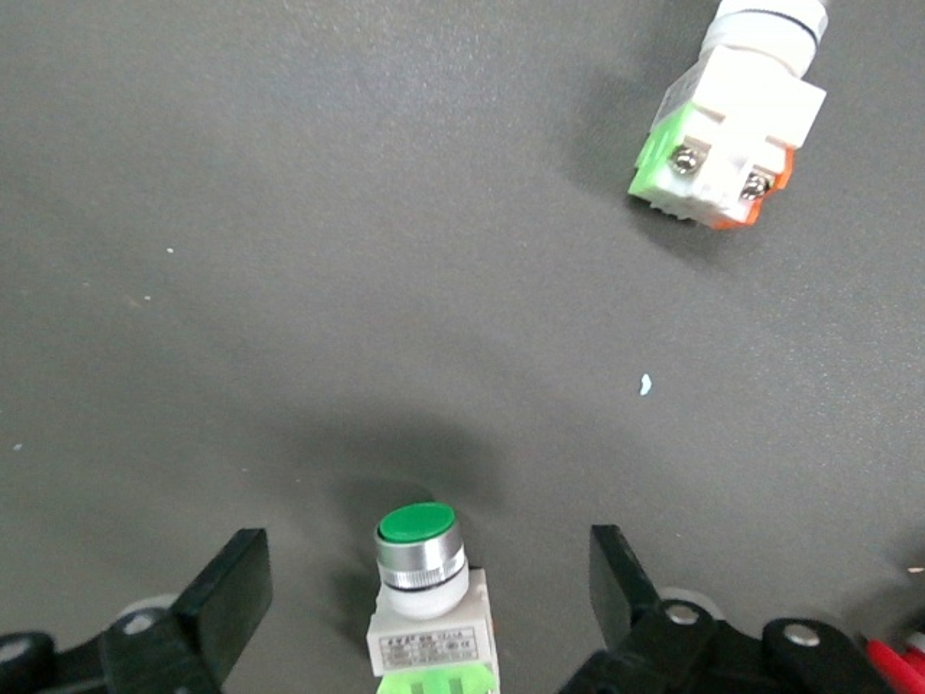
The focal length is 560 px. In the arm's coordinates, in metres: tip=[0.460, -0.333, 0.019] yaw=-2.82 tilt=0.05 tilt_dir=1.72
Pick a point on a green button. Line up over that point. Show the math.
Green button: at (419, 521)
Where the gripper would land: (432, 562)
Offset right in the picture ≈ -0.004 m
Offset up in the picture ≈ 0.009 m
Picture right, in the arm's axes = (cos(yaw), sin(yaw)) = (cos(-2.82), sin(-2.82)) = (-0.949, -0.316)
Picture up, in the arm's axes = (-sin(yaw), cos(yaw)) = (0.316, -0.949)
Move = offset right · picture right + offset up · picture up = -0.004 · (-0.949, -0.316) + 0.009 · (0.316, -0.949) = (0.007, -0.007) m
Goal = tip + move = (0.460, -0.333) + (0.007, -0.007) = (0.467, -0.340) m
Length of the move = √(0.007² + (-0.007)²) = 0.010 m
Lined up before moving (within 0.02 m)? 0.010 < 0.02, so yes
